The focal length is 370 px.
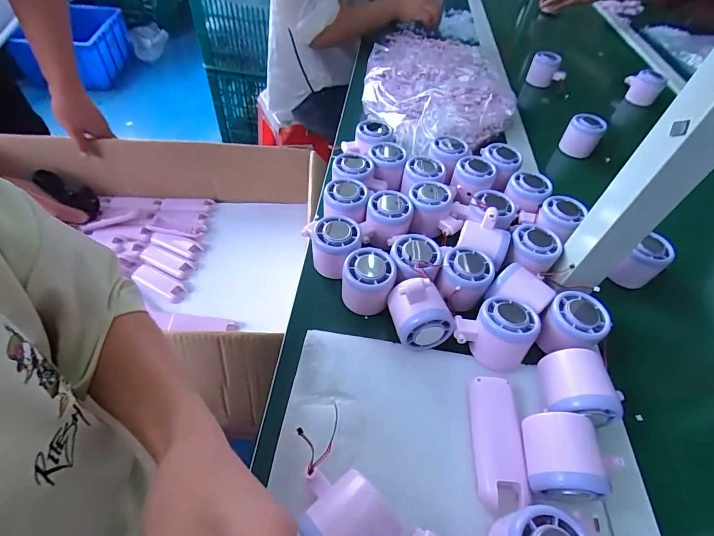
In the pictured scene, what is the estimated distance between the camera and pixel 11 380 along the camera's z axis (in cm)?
19.9

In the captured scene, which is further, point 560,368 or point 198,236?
point 198,236

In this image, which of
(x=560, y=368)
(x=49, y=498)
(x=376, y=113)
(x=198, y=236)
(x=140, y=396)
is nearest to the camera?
(x=49, y=498)

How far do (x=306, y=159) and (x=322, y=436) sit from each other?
0.560 meters

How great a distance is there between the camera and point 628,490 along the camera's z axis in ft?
1.024

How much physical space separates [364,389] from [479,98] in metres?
0.554

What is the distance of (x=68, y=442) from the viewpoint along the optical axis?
0.785 ft

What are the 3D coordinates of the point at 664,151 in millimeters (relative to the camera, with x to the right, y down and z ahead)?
(249, -94, 302)

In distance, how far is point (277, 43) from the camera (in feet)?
3.333

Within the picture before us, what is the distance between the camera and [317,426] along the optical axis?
1.074 ft

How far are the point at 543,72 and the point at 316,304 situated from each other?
745mm

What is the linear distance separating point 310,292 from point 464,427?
228 millimetres

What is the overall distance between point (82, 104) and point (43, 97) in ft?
5.954

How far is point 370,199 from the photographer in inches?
17.98

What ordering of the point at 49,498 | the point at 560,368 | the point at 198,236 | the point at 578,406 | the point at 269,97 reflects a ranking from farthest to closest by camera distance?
the point at 269,97, the point at 198,236, the point at 560,368, the point at 578,406, the point at 49,498

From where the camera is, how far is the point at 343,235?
1.351 ft

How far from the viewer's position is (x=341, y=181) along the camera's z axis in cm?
48.8

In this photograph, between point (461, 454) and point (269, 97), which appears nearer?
point (461, 454)

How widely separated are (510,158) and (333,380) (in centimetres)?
39.8

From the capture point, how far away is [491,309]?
370mm

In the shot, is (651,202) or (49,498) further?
(651,202)

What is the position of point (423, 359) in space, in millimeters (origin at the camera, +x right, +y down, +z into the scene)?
(67, 92, 375)

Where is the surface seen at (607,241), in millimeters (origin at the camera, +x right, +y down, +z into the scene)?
(254, -26, 378)
